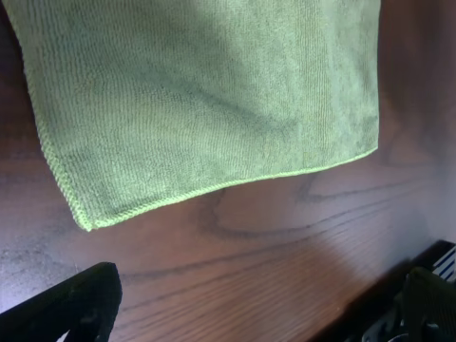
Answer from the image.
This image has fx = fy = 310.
I need to line up with the lime yellow-green terry cloth located at (202, 95). How far sideways? I need it in millimetres. Answer: 34 mm to the left
Ignoring left-right and up-down, how far ahead of the fingers along the gripper's axis is the lime yellow-green terry cloth located at (202, 95)? I need it in millimetres. Answer: approximately 122 mm
Wrist camera view: which way, up or down, to aim the gripper at the lime yellow-green terry cloth located at (202, 95)? Answer: up
